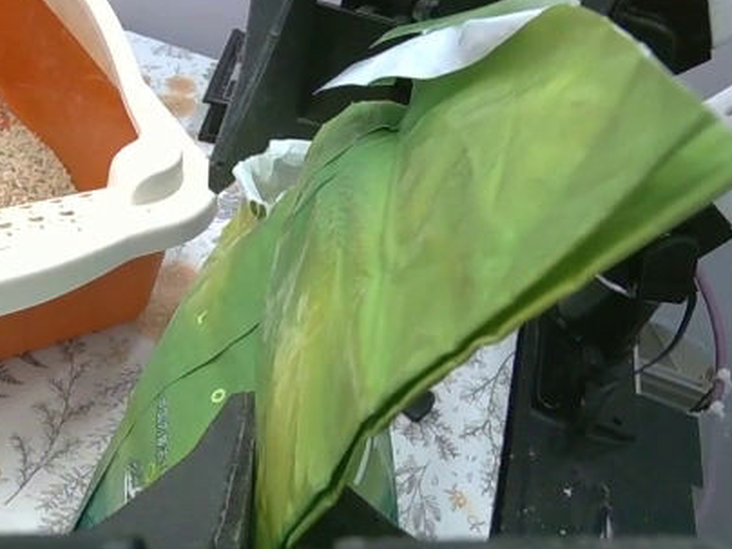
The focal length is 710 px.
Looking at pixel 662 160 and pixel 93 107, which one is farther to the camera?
pixel 93 107

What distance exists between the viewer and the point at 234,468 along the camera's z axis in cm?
9.8

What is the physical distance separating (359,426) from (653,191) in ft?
0.120

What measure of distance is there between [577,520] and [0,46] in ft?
1.820

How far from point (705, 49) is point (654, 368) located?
254mm

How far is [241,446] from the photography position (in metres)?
0.107

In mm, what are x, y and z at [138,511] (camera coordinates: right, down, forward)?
(-27, 29, 81)

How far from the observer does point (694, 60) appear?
38.2 cm

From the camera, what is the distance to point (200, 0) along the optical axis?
0.766m

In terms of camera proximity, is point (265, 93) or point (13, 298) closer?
point (265, 93)

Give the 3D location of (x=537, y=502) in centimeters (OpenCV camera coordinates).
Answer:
(10.2, 13.8, 43.5)

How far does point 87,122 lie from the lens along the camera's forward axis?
0.464 metres

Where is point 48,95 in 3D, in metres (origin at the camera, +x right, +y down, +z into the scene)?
(-0.241, -0.137, 0.521)

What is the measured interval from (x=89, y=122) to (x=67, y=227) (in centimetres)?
15.4

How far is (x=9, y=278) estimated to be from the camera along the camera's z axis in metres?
0.301

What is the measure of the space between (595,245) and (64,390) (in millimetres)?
386

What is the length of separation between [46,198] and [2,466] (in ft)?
0.719

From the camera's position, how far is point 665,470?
1.575ft

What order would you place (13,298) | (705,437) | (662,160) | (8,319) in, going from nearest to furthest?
(662,160) < (13,298) < (8,319) < (705,437)

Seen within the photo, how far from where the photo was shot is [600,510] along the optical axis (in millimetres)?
442

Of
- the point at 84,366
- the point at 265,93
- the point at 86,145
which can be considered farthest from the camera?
the point at 86,145

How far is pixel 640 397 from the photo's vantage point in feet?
1.729

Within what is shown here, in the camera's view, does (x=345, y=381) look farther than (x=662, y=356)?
No
